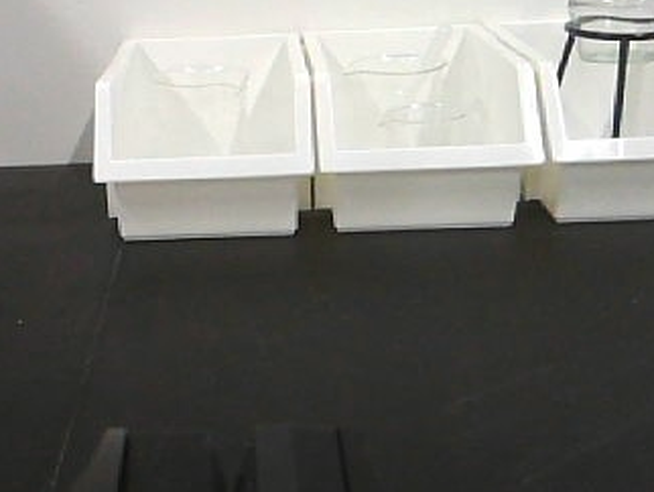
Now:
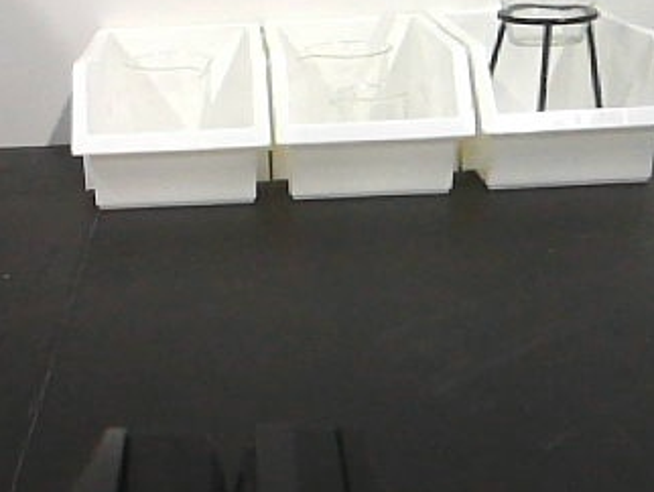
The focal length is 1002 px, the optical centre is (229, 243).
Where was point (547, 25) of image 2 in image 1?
[623, 40]
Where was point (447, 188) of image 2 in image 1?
[509, 220]
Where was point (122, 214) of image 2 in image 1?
[149, 246]
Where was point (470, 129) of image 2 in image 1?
[537, 157]
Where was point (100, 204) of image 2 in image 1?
[125, 235]
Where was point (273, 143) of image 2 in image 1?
[316, 170]
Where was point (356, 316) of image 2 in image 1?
[416, 378]
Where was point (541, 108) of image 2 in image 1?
[615, 134]
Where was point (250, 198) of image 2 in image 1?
[290, 230]
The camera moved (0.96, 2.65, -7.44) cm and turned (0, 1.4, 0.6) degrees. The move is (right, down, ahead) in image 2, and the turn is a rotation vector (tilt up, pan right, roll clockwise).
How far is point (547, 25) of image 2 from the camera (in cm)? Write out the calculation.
Match in image 1: (623, 40)
Lens distortion: small
Corrected for the turn = (623, 40) rotated by (0, -1.4, -0.6) degrees = (593, 38)
Disparity in x = 593 − 547 = 46 px
Pixels from centre = 593 − 229 = 364 px
Depth = (focal length × move right − pixels from centre × move ahead) ÷ disparity = (1002 × 0.96 − 364 × (-7.44)) ÷ 46 = (961.92 − (-2708.16)) ÷ 46 = 3670.08 ÷ 46 = 79.8 cm
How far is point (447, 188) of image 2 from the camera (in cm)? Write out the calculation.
Match in image 1: (509, 220)
Lens distortion: small
Corrected for the turn = (509, 220) rotated by (0, -1.4, -0.6) degrees = (483, 217)
Disparity in x = 483 − 447 = 36 px
Pixels from centre = 483 − 229 = 254 px
Depth = (focal length × move right − pixels from centre × move ahead) ÷ disparity = (1002 × 0.96 − 254 × (-7.44)) ÷ 36 = (961.92 − (-1889.76)) ÷ 36 = 2851.68 ÷ 36 = 79.2 cm
